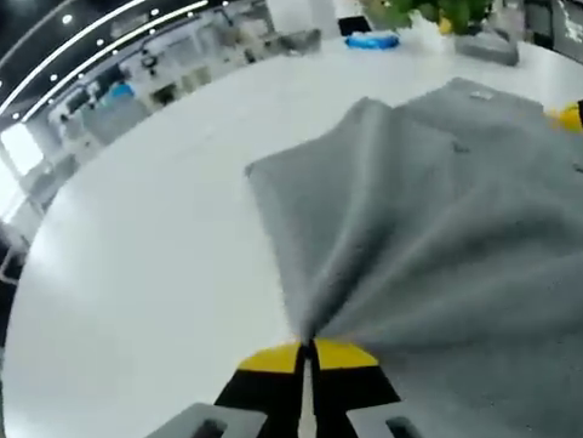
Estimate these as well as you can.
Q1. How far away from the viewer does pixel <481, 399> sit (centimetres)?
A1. 7.4 cm.

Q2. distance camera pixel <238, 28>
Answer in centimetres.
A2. 261.7 cm.

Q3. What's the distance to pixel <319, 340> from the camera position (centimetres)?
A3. 10.4 cm.

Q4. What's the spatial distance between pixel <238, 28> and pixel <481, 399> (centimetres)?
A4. 369.1 cm.

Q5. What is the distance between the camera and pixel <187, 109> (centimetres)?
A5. 62.0 cm.

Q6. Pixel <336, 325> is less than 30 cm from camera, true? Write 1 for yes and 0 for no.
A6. 1

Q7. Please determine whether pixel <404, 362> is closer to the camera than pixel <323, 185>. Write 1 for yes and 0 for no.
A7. 1

